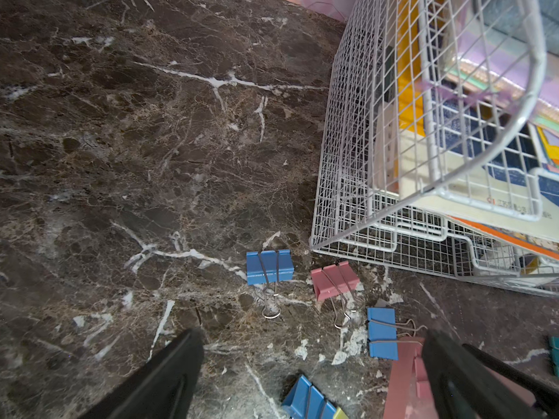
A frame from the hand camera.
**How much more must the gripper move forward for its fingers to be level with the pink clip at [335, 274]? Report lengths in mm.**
156 millimeters

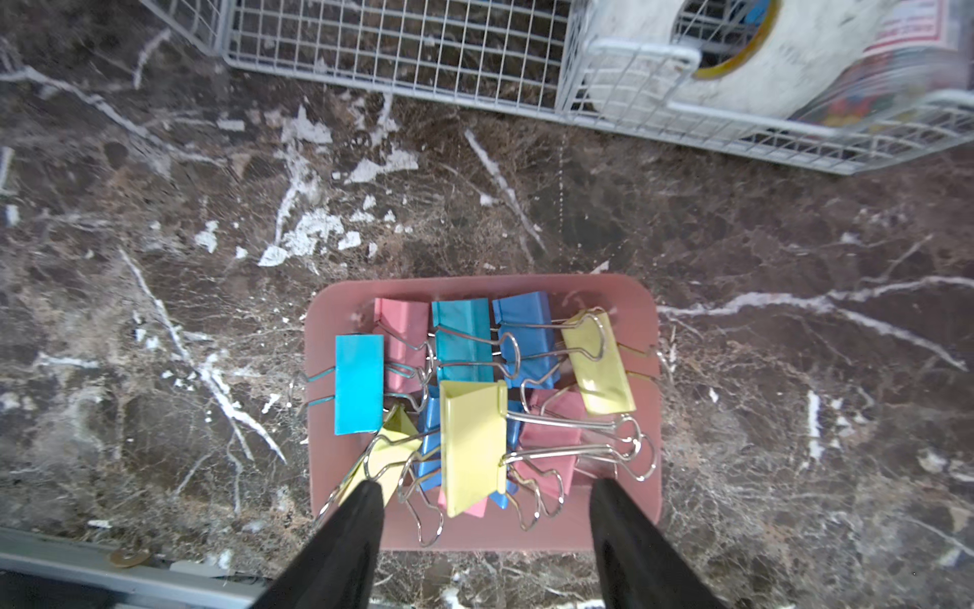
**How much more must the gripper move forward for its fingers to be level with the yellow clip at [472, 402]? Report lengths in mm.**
59 millimeters

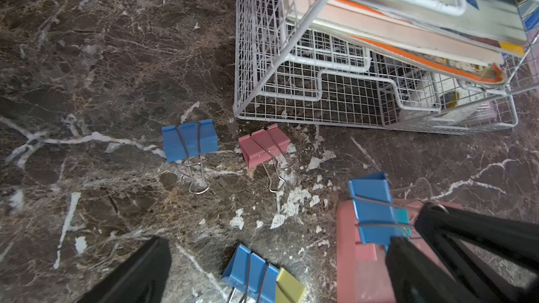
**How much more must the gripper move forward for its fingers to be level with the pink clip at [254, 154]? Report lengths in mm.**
136 millimeters

